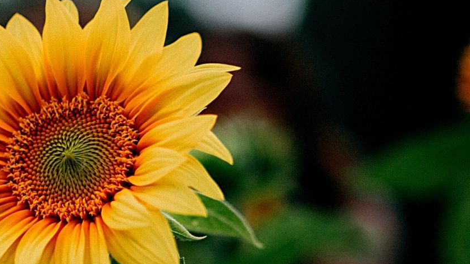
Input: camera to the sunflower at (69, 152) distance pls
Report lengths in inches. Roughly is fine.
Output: 18 inches
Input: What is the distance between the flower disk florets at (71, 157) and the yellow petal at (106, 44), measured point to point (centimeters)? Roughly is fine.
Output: 5 centimeters
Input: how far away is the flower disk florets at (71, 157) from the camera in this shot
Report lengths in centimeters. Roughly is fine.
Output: 46 centimeters
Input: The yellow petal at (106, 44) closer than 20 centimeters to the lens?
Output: no
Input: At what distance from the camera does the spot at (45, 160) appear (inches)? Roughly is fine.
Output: 18 inches
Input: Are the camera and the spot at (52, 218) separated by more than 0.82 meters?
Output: no
